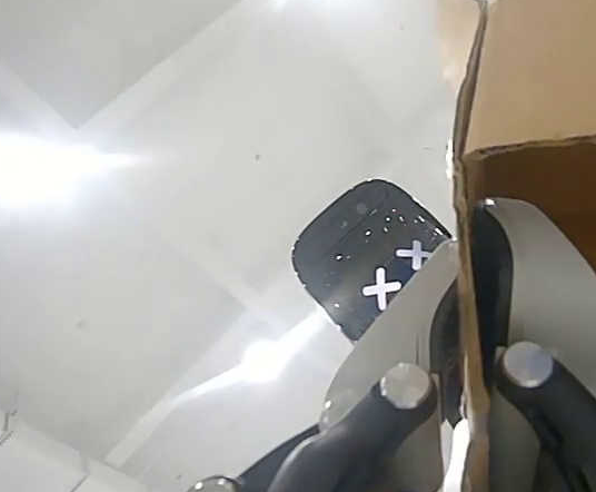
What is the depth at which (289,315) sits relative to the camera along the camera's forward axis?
4.253 metres

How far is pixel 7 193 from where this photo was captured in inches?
158.09

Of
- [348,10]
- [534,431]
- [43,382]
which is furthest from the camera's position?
[43,382]

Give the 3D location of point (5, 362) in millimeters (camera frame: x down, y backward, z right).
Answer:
(831, -4405, -2047)

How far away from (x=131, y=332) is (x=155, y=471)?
4.211 ft

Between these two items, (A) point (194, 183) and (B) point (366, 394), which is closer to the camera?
(B) point (366, 394)

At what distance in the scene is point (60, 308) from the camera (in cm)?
428.4

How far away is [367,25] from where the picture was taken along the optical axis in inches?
143.89

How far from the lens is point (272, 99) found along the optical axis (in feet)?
12.571

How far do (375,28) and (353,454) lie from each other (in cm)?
393.7

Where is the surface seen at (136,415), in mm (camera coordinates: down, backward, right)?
(1329, -4615, -1212)

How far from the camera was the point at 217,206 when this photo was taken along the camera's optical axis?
406.6 centimetres

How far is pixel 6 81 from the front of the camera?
3775mm

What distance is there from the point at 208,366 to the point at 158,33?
96.53 inches

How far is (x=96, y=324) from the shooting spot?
433.7 cm

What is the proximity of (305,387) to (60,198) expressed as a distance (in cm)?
215.2

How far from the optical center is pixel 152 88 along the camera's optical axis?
12.434 feet

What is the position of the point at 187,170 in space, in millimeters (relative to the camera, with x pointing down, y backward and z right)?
(-526, -3983, -712)

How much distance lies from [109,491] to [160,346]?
1358 mm

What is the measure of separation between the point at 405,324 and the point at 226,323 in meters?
4.338

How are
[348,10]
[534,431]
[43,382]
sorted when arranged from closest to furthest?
[534,431] < [348,10] < [43,382]

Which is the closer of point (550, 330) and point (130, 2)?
point (550, 330)

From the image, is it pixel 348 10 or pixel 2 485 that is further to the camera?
pixel 2 485
